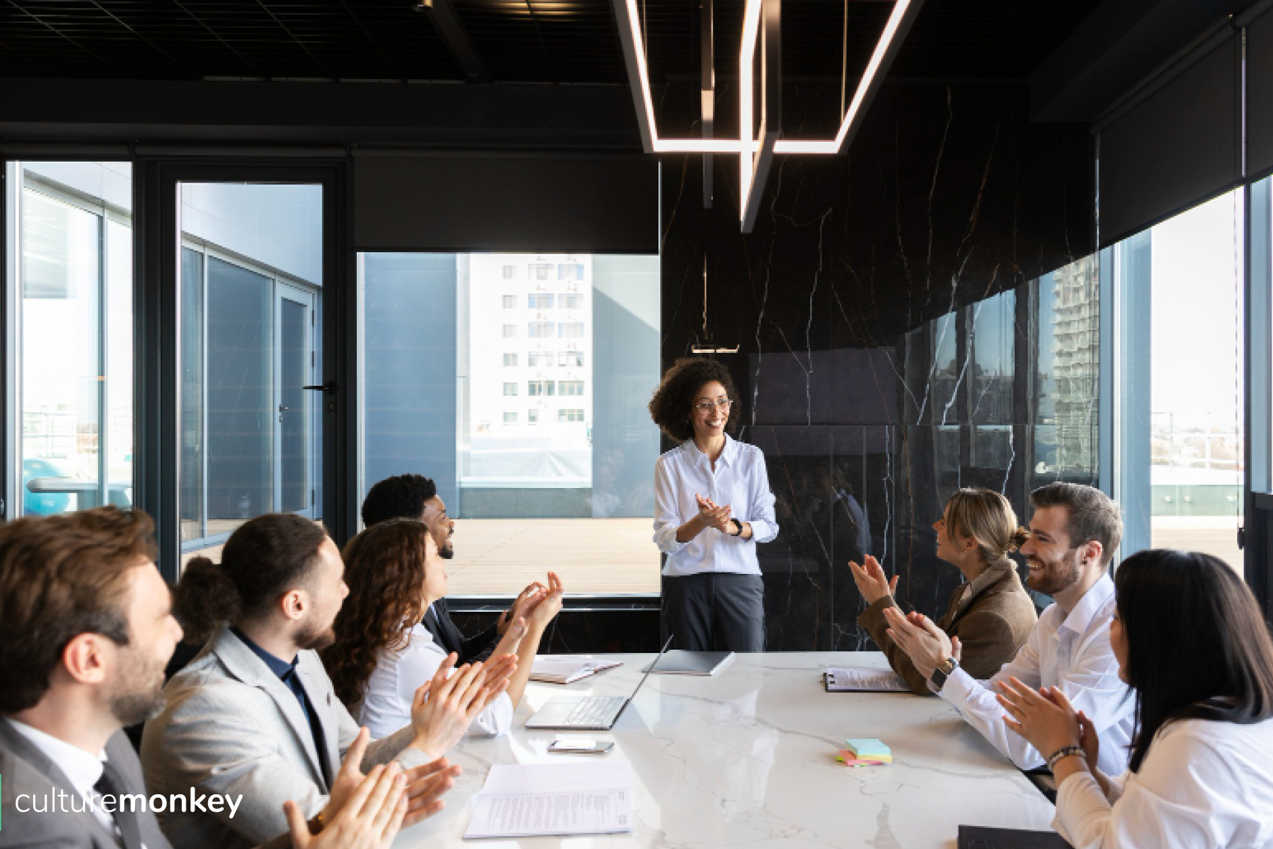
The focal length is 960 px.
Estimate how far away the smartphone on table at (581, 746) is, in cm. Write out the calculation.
Edge pixels: (548, 744), (613, 746)
True size ≈ 13.9 cm
Size in the image = sqrt((613 - 548)^2 + (746 - 744)^2) = 65 px
Distance from the camera = focal length * true size / size in the image = 960 * 13.9 / 65 = 205.3 cm
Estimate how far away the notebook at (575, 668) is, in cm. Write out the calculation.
Edge pixels: (532, 664), (621, 664)
True size ≈ 25.7 cm
Size in the image = 621 - 532 = 89 px
Distance from the camera = focal length * true size / size in the image = 960 * 25.7 / 89 = 277.2 cm
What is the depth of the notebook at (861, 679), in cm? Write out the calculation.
Edge pixels: (823, 679), (904, 680)
True size ≈ 21.9 cm
Size in the image = sqrt((904 - 823)^2 + (680 - 679)^2) = 81 px
Distance from the camera = focal length * true size / size in the image = 960 * 21.9 / 81 = 259.6 cm
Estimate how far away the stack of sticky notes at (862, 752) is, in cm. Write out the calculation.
Edge pixels: (839, 753), (890, 750)
True size ≈ 10.4 cm
Size in the image = sqrt((890 - 839)^2 + (753 - 750)^2) = 51 px
Distance from the camera = focal length * true size / size in the image = 960 * 10.4 / 51 = 195.8 cm
